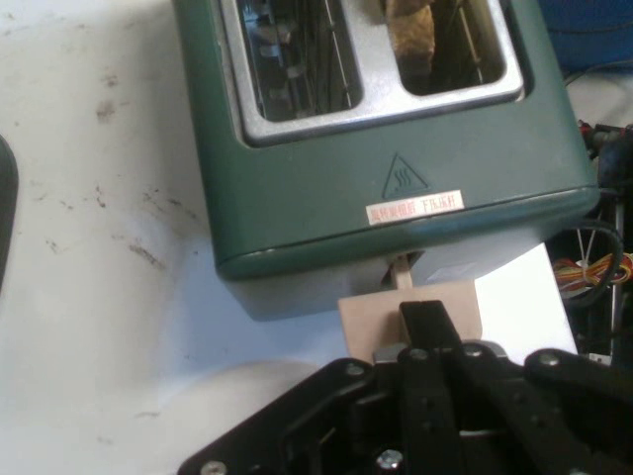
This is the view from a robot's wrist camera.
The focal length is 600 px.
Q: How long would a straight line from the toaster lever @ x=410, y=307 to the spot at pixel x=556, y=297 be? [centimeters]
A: about 20.0 cm
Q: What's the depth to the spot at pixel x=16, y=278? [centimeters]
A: about 33.9 cm
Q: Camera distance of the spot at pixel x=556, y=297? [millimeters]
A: about 342 mm
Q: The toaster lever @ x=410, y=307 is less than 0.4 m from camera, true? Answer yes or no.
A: yes
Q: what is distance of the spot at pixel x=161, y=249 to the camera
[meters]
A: about 0.346 m
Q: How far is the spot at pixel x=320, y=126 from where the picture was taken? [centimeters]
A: about 19.2 cm
